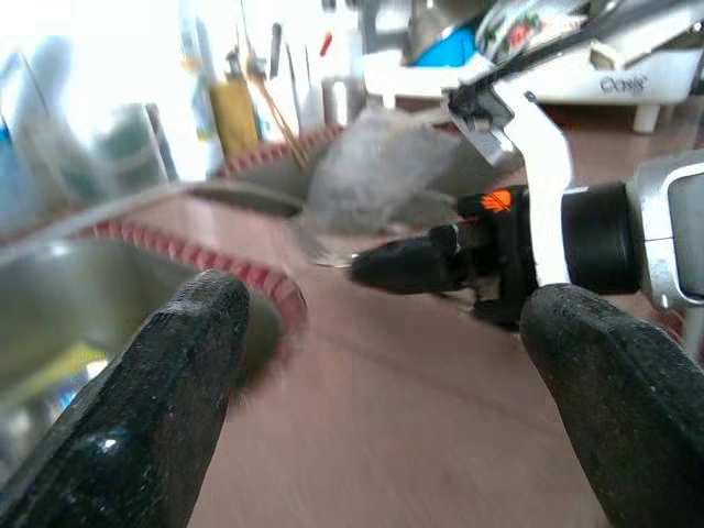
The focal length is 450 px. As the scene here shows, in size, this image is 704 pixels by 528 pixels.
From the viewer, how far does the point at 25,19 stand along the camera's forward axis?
1.440ft

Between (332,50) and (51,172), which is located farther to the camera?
(332,50)

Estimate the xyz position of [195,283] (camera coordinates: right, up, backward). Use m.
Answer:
(-0.033, -0.004, -0.092)

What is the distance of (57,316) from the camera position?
43.4 cm

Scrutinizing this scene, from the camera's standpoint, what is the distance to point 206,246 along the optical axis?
1.202ft

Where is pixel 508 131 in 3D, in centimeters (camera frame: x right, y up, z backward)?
(6.8, 5.7, -19.2)

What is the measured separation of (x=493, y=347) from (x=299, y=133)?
1.783 feet

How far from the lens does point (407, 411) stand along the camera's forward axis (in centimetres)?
19.5

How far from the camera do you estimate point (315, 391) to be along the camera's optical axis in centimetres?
21.1

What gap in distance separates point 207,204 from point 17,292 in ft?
0.61

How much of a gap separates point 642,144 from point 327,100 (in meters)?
0.47

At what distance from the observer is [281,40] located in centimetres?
58.9

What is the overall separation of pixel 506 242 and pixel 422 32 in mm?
670

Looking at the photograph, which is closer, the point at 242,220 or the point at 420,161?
the point at 242,220

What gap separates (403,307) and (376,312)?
1.6 centimetres

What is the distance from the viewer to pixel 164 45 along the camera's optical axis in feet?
1.50

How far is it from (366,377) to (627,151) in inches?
18.38

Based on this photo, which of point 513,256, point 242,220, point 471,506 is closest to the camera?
point 471,506

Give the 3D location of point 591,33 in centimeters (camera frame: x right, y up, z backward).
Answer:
(8.4, 8.1, -15.5)

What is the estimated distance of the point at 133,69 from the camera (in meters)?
0.47

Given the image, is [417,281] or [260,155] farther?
[260,155]

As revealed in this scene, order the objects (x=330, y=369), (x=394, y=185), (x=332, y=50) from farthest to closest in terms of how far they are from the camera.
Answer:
(x=332, y=50)
(x=394, y=185)
(x=330, y=369)

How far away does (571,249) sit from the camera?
0.19 metres
